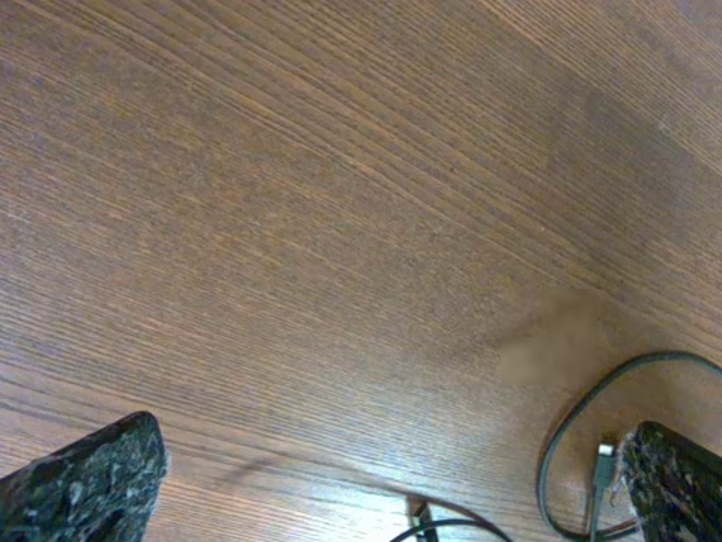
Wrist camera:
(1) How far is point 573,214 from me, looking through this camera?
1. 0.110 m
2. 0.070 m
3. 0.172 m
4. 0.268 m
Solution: 4. 0.268 m
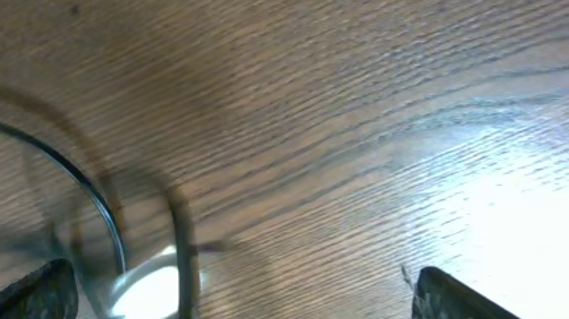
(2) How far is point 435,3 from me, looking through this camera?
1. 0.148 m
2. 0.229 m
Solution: 1. 0.148 m
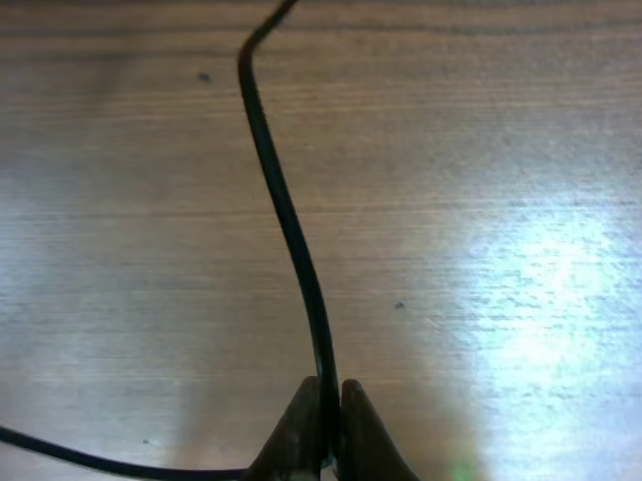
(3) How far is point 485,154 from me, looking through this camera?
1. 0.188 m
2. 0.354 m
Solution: 1. 0.188 m
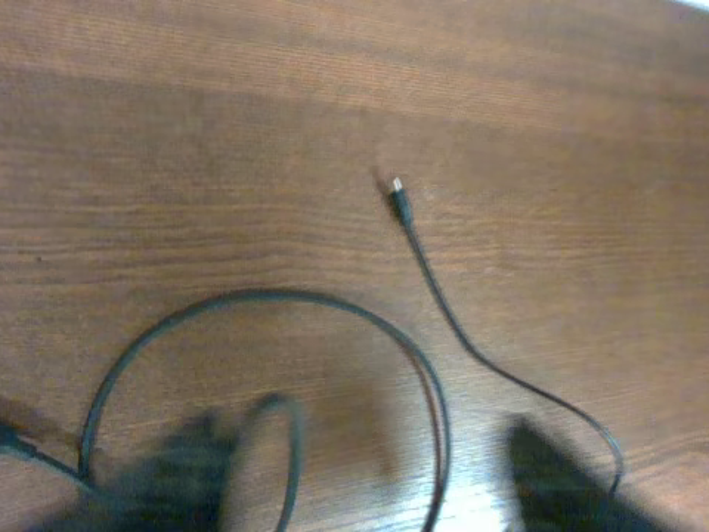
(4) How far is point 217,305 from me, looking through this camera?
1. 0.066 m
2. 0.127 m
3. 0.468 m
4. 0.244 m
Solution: 4. 0.244 m
